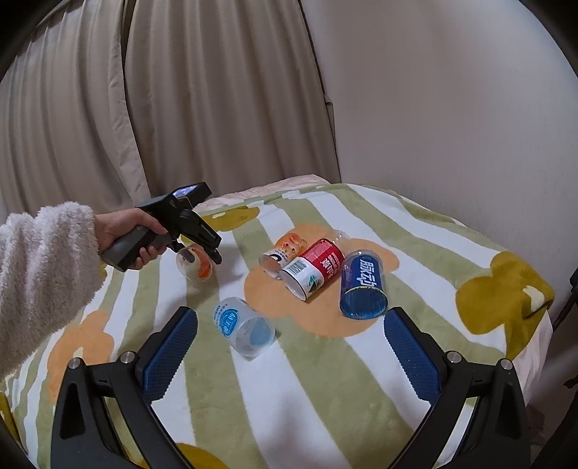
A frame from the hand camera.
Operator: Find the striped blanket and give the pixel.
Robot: (325, 378)
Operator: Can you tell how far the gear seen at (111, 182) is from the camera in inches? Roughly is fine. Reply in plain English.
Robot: I can't answer that: there isn't a gear in the photo.
